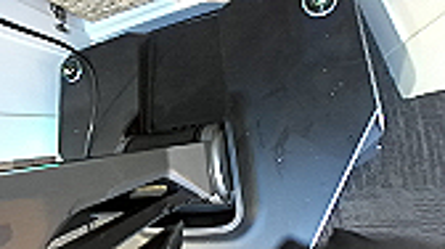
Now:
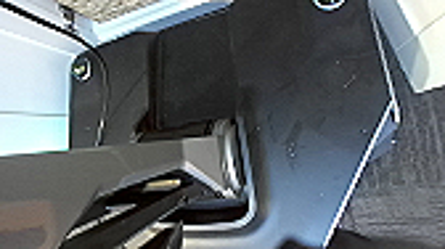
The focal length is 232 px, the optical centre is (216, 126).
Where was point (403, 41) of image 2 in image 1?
[392, 47]
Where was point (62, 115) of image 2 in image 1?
[51, 115]
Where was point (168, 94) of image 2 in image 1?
[158, 97]
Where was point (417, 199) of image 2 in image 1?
[403, 202]
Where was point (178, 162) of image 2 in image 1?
[163, 171]
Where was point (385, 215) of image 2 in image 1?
[372, 218]
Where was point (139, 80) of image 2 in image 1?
[128, 83]
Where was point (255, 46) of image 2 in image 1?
[245, 51]
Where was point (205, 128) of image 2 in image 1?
[194, 133]
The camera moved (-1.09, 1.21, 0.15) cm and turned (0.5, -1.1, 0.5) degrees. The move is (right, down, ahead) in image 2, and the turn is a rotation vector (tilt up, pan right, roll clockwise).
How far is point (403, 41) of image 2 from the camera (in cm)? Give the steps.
Match in image 1: (392, 47)
Lens distortion: small
Without the rotation = (392, 47) rotated by (-0.5, 1.1, -0.5) degrees = (398, 47)
Disparity in y = 47 - 41 = 6 px, too small to triangulate
Depth by eye ≈ 46.9 cm
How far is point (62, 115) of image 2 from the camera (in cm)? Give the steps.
Match in image 1: (51, 115)
Lens distortion: small
Without the rotation = (51, 115) rotated by (-0.5, 1.1, -0.5) degrees = (58, 119)
Disparity in x = 58 - 62 = -4 px, too small to triangulate
Depth by eye ≈ 61.5 cm
